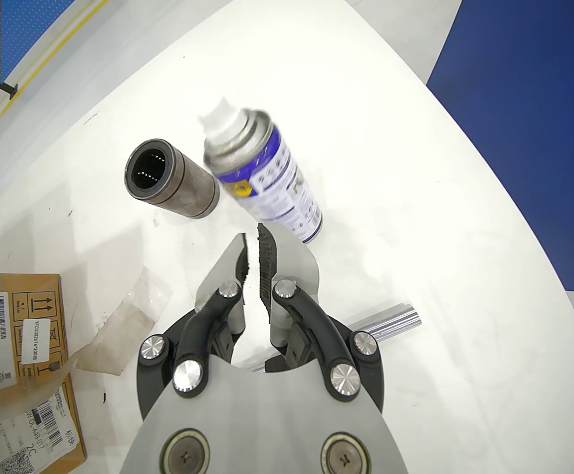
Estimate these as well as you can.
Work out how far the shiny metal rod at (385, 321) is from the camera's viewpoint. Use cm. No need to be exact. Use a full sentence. The depth of the shiny metal rod at (385, 321) is 16 cm.
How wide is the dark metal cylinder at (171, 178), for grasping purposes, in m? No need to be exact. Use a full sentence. A grasp on the dark metal cylinder at (171, 178) requires a jaw opening of about 0.05 m.
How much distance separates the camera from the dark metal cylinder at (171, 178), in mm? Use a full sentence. Seen from the camera, the dark metal cylinder at (171, 178) lies at a depth of 161 mm.
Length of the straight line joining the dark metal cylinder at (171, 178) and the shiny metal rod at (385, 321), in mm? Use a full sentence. The shiny metal rod at (385, 321) lies at a distance from the dark metal cylinder at (171, 178) of about 193 mm.
